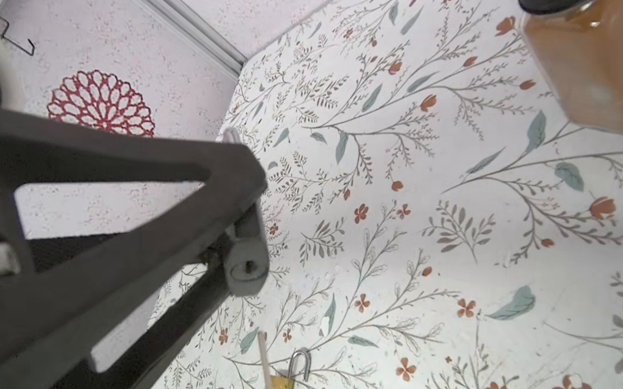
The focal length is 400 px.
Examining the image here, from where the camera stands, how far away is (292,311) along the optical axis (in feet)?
1.190

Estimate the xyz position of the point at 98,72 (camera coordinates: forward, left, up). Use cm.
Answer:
(66.7, 36.1, 19.0)

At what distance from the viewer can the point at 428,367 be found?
248mm

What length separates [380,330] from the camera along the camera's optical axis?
28.6 centimetres

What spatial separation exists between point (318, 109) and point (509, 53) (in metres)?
0.224

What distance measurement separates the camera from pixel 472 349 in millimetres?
235

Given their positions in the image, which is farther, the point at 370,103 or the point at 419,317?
the point at 370,103

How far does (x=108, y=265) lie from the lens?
75 millimetres

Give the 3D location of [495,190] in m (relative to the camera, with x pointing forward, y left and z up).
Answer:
(0.274, -0.122, 0.001)

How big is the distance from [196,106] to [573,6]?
0.695 m

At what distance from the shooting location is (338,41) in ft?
1.738

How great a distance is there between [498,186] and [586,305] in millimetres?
89

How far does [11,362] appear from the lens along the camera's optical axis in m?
0.057

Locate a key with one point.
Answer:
[264,358]

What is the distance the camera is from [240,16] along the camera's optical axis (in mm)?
740

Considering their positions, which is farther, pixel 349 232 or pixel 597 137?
pixel 349 232

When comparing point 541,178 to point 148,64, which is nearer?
point 541,178

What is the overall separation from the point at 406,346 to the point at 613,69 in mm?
181
